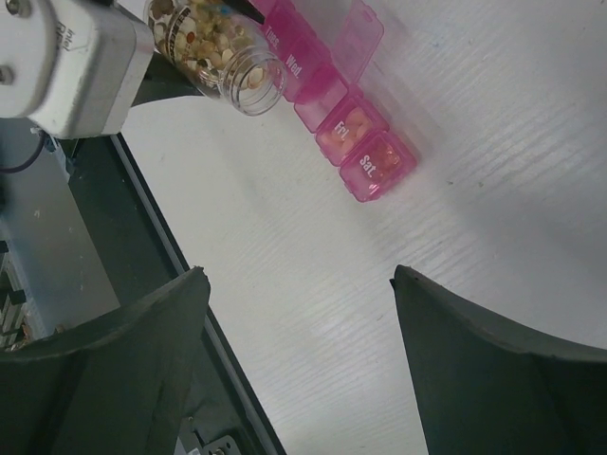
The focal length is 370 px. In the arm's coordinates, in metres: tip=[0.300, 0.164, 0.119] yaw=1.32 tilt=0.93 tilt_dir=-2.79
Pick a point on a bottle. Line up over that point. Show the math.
Bottle: at (223, 48)
Spot straight below the gripper: (407, 238)
Offset right in the image ≈ -0.077 m
Offset up in the image ≈ 0.108 m
Image right, in the arm's axes = (cos(yaw), sin(yaw)) = (cos(1.32), sin(1.32)) = (0.248, 0.969)
Image up, in the arm's axes = (-sin(yaw), cos(yaw)) = (-0.969, 0.248)
Move = offset right · image right + offset up · image up = -0.077 · (0.248, 0.969) + 0.108 · (-0.969, 0.248) = (-0.124, -0.048) m
Target = tip + move = (0.300, 0.164) + (-0.124, -0.048) = (0.176, 0.116) m
Distance to move = √((-0.124)² + (-0.048)²) = 0.133 m
Lined up to begin with (within 0.02 m)? 0.133 ≥ 0.02, so no
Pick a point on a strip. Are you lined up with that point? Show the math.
Strip: at (346, 114)
Spot straight below the gripper: (407, 238)
Offset right in the image ≈ -0.033 m
Offset up in the image ≈ 0.076 m
Image right, in the arm's axes = (cos(yaw), sin(yaw)) = (cos(1.32), sin(1.32)) = (0.248, 0.969)
Image up, in the arm's axes = (-sin(yaw), cos(yaw)) = (-0.969, 0.248)
Move = offset right · image right + offset up · image up = -0.033 · (0.248, 0.969) + 0.076 · (-0.969, 0.248) = (-0.082, -0.013) m
Target = tip + move = (0.300, 0.164) + (-0.082, -0.013) = (0.218, 0.151) m
Distance to move = √((-0.082)² + (-0.013)²) = 0.083 m
Lined up (within 0.02 m)? 0.083 ≥ 0.02, so no
